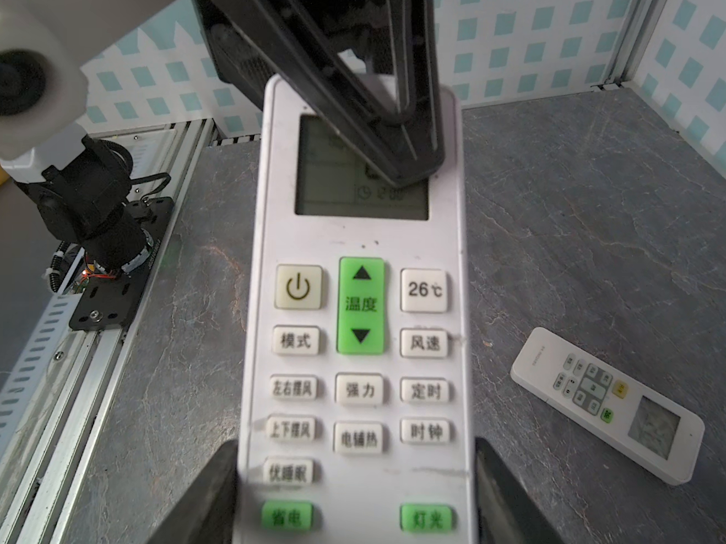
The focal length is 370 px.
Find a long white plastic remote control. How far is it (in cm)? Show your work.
Position in the image: (645, 425)
Edges: (592, 433), (630, 376)
Apparent size = sqrt((630 - 592)^2 + (433 - 376)^2) = 69 px
True size: about 5.7 cm
Depth = focal length * true size / apparent size = 370 * 5.7 / 69 = 30.6 cm
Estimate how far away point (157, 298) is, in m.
0.440
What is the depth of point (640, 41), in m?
0.597
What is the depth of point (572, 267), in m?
0.398
